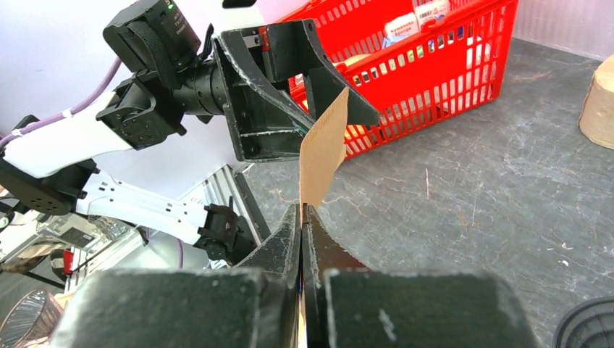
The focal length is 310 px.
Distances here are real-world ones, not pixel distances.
Input: Give me the direct distance from the point at (481, 146) to the point at (293, 198).
Output: About 39.6 cm.
Input: Which is further off, the point at (481, 146) or the point at (293, 198)?
Output: The point at (293, 198).
Input: Determine the distance from the point at (581, 141) to the point at (572, 171).
Output: About 6.3 cm.
Input: how far is the point at (581, 167) from the point at (378, 91) in real life
Output: About 33.9 cm.
Input: Tell me the distance from the camera to the point at (95, 183).
Output: About 48.7 cm.
Input: Quick one: depth of the point at (572, 171)?
Output: About 48.5 cm.
Input: From this vantage point, how far off is the point at (581, 141)?
Output: About 50.6 cm.
Input: How far away does the point at (378, 91) sit from the point where this was shot?
Output: About 55.3 cm.
